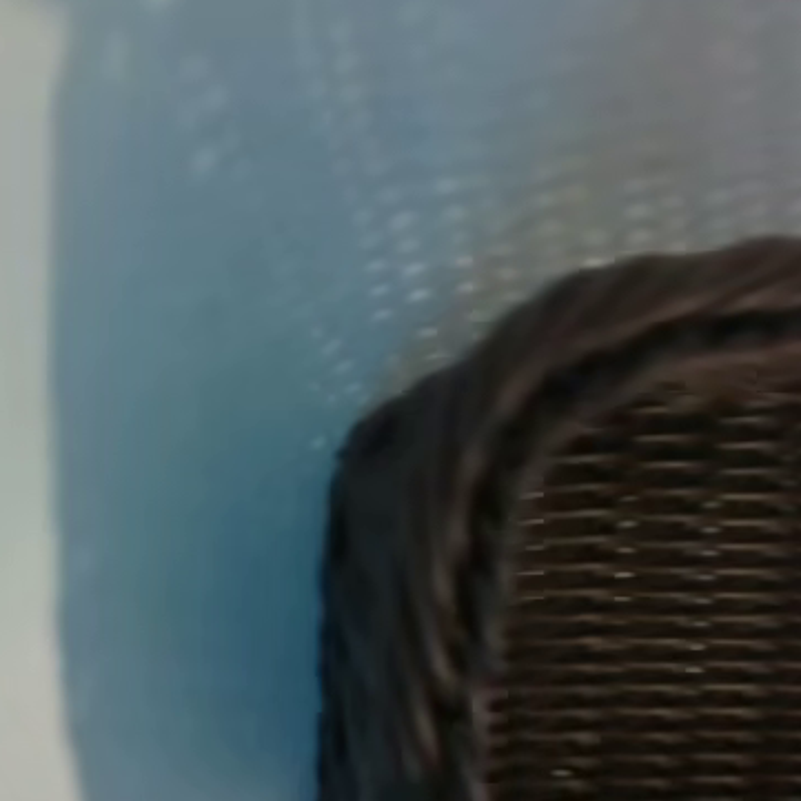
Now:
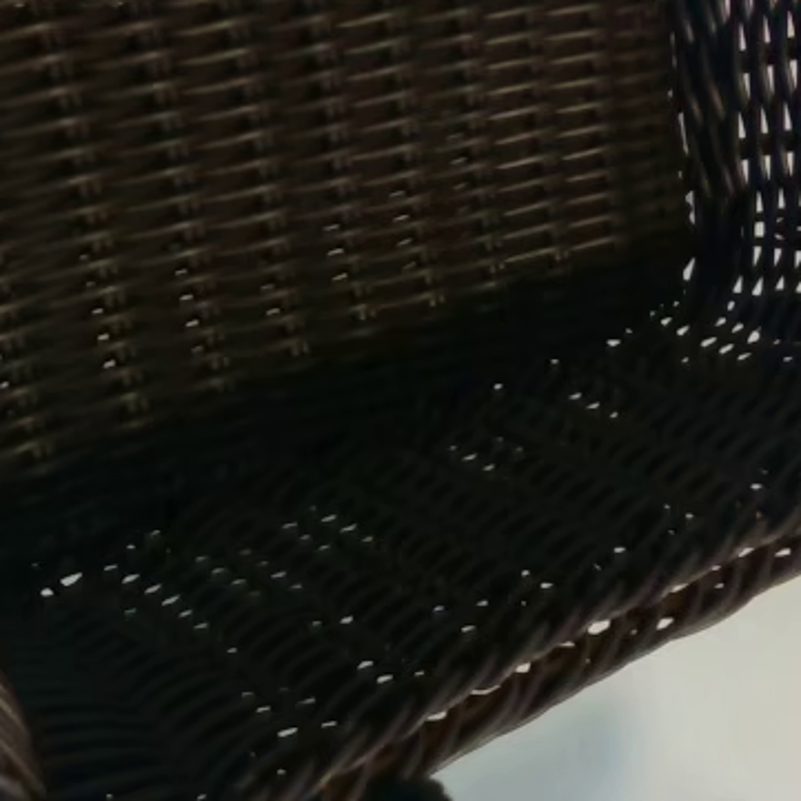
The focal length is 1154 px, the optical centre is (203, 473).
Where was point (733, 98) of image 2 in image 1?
out of view
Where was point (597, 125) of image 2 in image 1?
out of view
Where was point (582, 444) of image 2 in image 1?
out of view
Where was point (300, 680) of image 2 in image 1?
out of view
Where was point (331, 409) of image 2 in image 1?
out of view
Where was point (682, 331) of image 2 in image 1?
out of view
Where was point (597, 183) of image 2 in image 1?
out of view
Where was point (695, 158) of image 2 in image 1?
out of view
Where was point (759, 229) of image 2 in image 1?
out of view
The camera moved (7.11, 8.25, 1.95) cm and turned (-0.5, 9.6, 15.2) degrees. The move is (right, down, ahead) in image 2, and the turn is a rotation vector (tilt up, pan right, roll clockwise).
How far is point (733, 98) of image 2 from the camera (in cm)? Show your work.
Same point in image 1: out of view, so can't triangulate
Depth ≈ 30.2 cm
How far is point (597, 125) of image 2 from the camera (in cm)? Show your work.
Same point in image 1: out of view, so can't triangulate
Depth ≈ 30.1 cm
